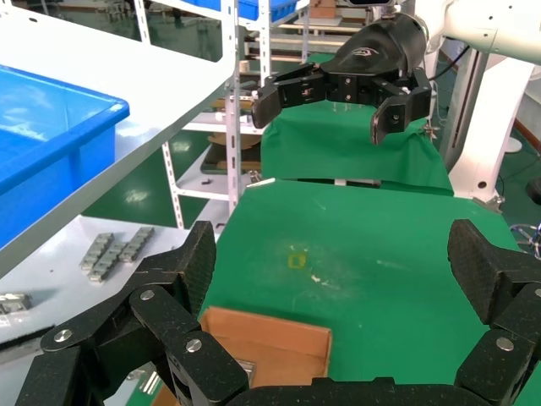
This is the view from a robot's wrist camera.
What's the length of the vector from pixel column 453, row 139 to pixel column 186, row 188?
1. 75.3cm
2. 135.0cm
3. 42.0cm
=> 2
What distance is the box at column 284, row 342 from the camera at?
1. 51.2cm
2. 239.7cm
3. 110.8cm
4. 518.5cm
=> 1
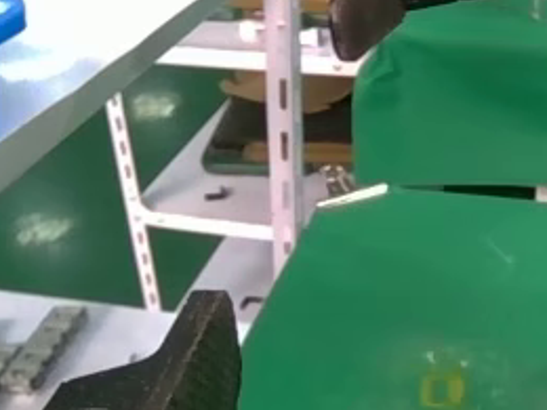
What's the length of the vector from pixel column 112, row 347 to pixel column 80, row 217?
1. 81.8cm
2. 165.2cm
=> 2
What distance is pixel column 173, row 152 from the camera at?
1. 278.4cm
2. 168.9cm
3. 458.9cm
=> 1
